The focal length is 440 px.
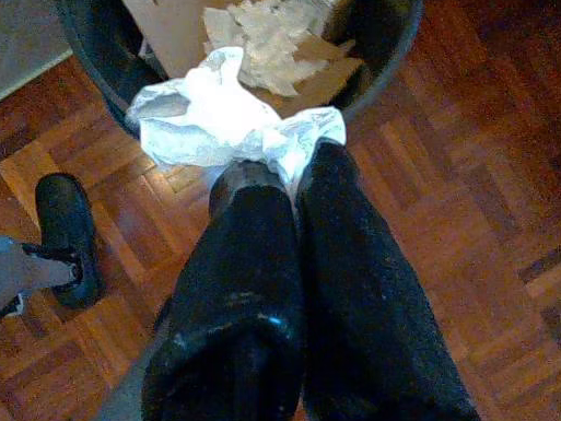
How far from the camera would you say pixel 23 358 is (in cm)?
64.9

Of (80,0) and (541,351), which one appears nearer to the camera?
(80,0)

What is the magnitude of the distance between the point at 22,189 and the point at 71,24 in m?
0.362

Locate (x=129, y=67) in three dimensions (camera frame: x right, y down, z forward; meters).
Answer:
(-0.149, -0.141, 0.427)

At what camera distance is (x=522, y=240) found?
67.4cm

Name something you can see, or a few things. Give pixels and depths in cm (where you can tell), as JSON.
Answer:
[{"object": "wood floor", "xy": [495, 211], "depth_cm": 66.6}, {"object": "crumpled white tissue", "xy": [222, 119], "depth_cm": 9.2}, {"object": "black bin", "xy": [393, 19]}]

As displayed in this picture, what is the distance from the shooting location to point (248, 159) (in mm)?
85

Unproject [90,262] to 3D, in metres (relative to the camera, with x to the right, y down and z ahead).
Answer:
(-0.269, 0.074, 0.619)

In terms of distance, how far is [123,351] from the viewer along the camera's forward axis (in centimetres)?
65.3

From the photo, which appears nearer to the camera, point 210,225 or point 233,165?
point 210,225

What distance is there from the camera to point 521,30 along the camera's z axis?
634mm

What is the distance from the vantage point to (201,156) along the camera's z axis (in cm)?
9.1

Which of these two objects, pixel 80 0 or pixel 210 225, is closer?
pixel 210 225

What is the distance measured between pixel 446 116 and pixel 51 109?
566 millimetres

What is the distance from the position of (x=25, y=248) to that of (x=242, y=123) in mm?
493

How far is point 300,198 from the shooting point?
7.7 cm

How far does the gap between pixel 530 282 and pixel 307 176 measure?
72.3 cm

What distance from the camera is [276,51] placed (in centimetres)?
44.5
